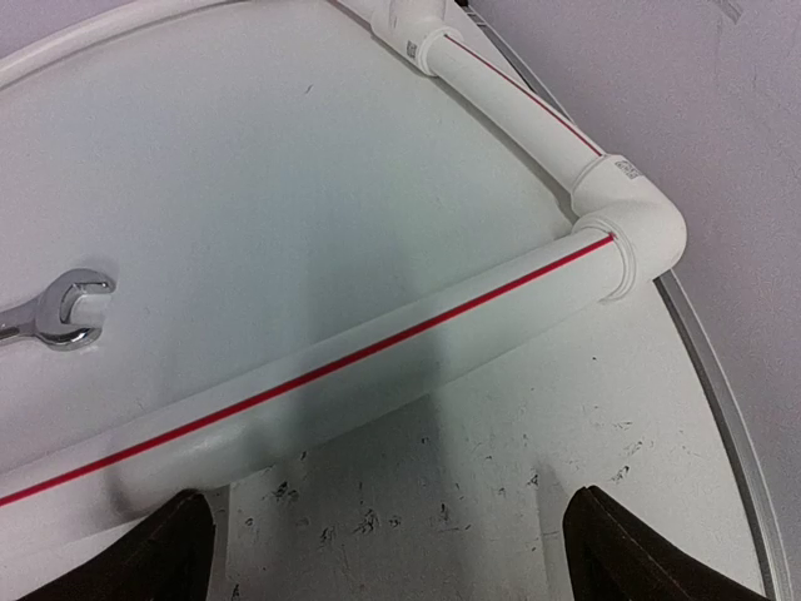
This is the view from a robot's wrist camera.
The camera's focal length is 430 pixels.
Q: If the arm must approach the white plastic pipe seen at (x=209, y=438) from the side without crossing over the small wrench seen at (x=40, y=318) in the image, should it come from the right or left?
a: right
b: left
A: a
Q: If grasping right here misses the white plastic pipe seen at (x=209, y=438), should the retry be further to the left or right in the camera view?
a: right
b: left
A: b
Q: If you covered the half of the photo that does show the small wrench seen at (x=40, y=318), which half would stay visible, left or right?
a: left
b: right
A: b
